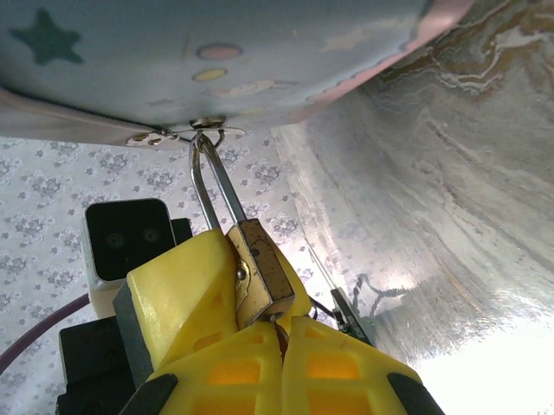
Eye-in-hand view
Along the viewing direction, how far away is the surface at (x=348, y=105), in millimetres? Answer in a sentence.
Measured from the camera, the surface at (x=348, y=105) is 168mm away.
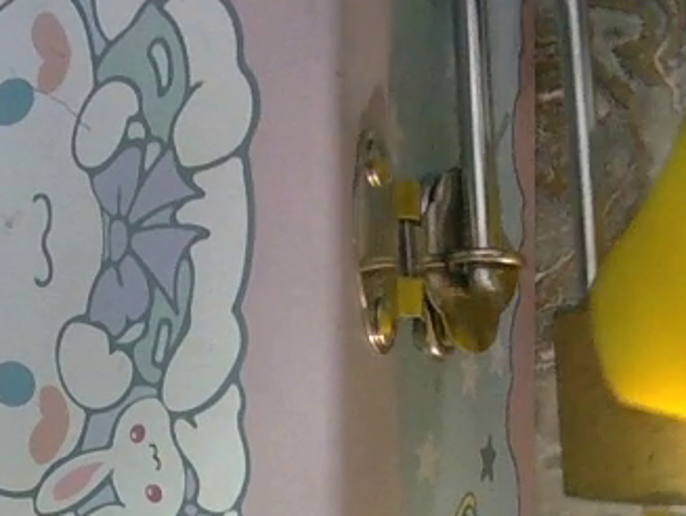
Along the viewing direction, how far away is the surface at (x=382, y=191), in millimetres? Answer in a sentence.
Measured from the camera, the surface at (x=382, y=191) is 88mm away.
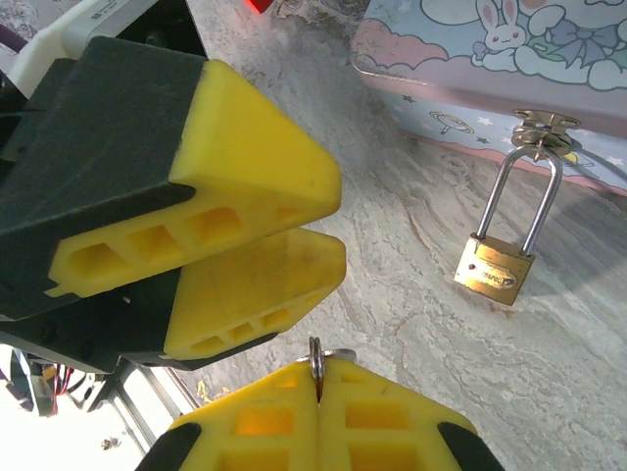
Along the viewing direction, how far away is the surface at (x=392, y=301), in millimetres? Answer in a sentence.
Measured from the camera, the surface at (x=392, y=301) is 217mm away.
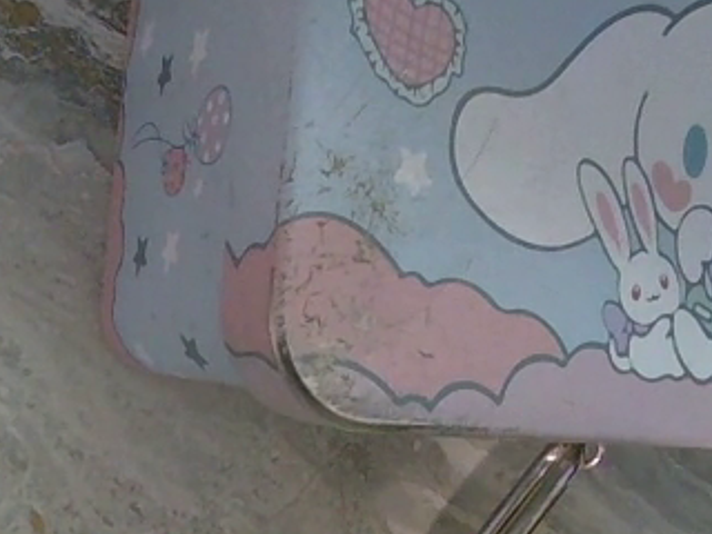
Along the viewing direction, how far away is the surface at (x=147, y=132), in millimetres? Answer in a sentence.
Measured from the camera, the surface at (x=147, y=132) is 148mm away.
